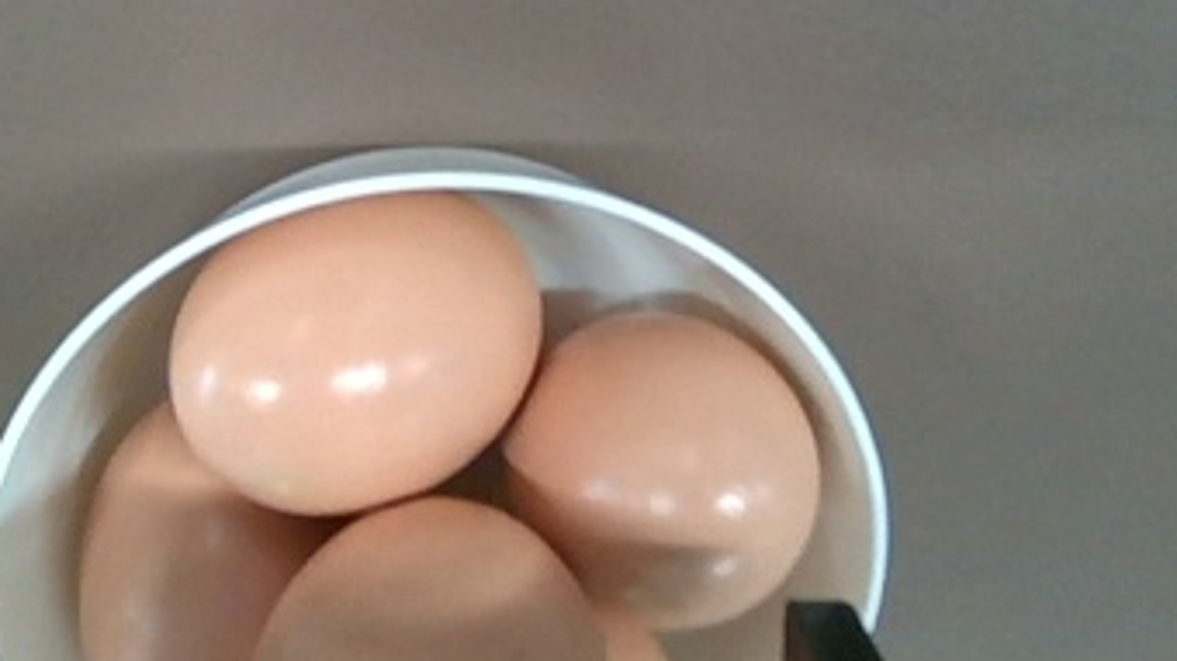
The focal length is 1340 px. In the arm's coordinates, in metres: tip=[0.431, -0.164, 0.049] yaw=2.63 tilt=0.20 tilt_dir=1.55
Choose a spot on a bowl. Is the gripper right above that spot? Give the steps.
Bowl: pixel (607, 254)
Where the gripper would land: (401, 627)
Error right in the picture ≈ 0.032 m
Error up in the picture ≈ 0.034 m
Picture right, in the arm's axes = (cos(yaw), sin(yaw)) = (cos(2.63), sin(2.63)) = (-0.872, 0.490)
Picture up, in the arm's axes = (-sin(yaw), cos(yaw)) = (-0.490, -0.872)
Move = error right · picture right + error up · picture up = 0.032 · (-0.872, 0.490) + 0.034 · (-0.490, -0.872) = (-0.045, -0.014) m
Goal = tip + move = (0.431, -0.164) + (-0.045, -0.014) = (0.386, -0.178) m
Length of the move = √((-0.045)² + (-0.014)²) = 0.047 m
Lined up (within 0.02 m)? 0.047 ≥ 0.02, so no
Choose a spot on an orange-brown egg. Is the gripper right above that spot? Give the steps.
Orange-brown egg: pixel (354, 340)
Where the gripper would land: (401, 627)
Error right in the picture ≈ -0.003 m
Error up in the picture ≈ 0.035 m
Picture right, in the arm's axes = (cos(yaw), sin(yaw)) = (cos(2.63), sin(2.63)) = (-0.872, 0.490)
Picture up, in the arm's axes = (-sin(yaw), cos(yaw)) = (-0.490, -0.872)
Move = error right · picture right + error up · picture up = -0.003 · (-0.872, 0.490) + 0.035 · (-0.490, -0.872) = (-0.015, -0.032) m
Goal = tip + move = (0.431, -0.164) + (-0.015, -0.032) = (0.416, -0.196) m
Length of the move = √((-0.015)² + (-0.032)²) = 0.035 m
Lined up (within 0.02 m)? 0.035 ≥ 0.02, so no
